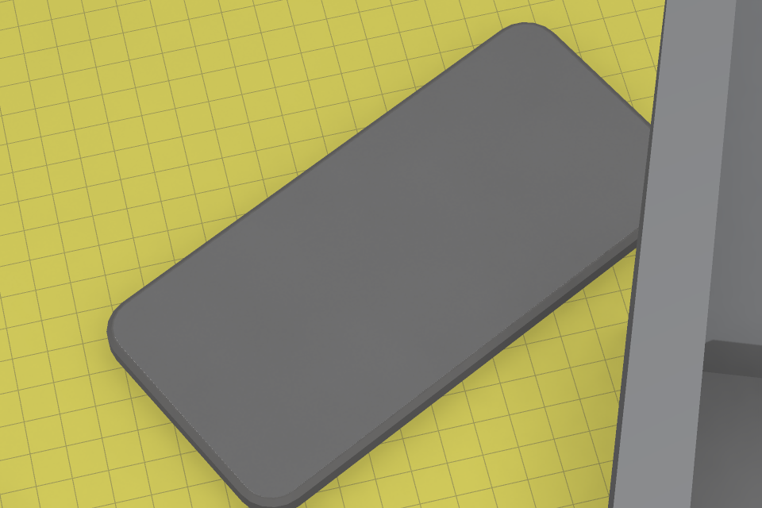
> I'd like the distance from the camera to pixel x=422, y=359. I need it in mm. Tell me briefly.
Looking through the camera, pixel x=422, y=359 is about 727 millimetres away.
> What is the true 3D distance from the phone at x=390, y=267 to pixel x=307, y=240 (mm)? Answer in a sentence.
The Euclidean distance from the phone at x=390, y=267 to pixel x=307, y=240 measures 25 millimetres.
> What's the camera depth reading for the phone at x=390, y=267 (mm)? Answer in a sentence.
The image puts the phone at x=390, y=267 at a depth of 741 millimetres.
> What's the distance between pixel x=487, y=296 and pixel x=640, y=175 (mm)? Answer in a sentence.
Taking depth into account, pixel x=487, y=296 and pixel x=640, y=175 are 58 millimetres apart.
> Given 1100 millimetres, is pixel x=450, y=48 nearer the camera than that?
yes
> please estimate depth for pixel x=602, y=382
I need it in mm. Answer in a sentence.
The distance from the camera to pixel x=602, y=382 comes out to 731 millimetres.
